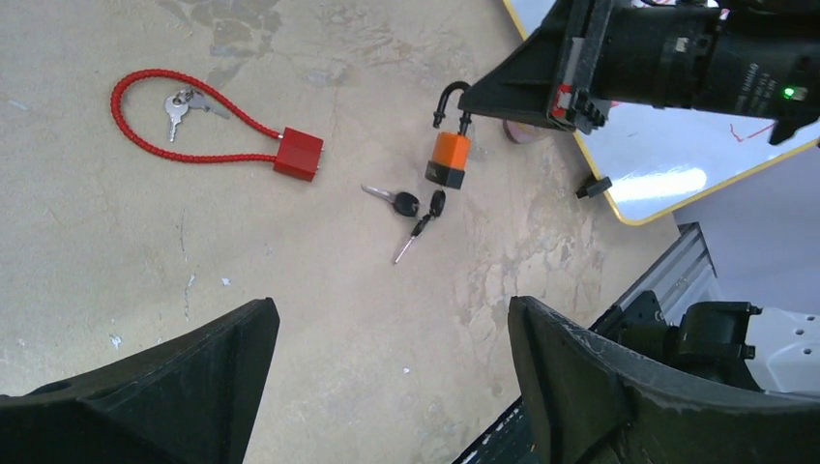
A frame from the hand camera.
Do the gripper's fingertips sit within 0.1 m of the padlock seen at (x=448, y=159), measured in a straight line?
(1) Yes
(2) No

2

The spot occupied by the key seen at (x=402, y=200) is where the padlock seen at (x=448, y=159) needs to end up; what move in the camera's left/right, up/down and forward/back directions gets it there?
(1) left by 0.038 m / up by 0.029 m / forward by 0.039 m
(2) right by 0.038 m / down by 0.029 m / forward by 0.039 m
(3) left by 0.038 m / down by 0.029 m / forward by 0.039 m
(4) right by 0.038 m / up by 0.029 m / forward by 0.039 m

3

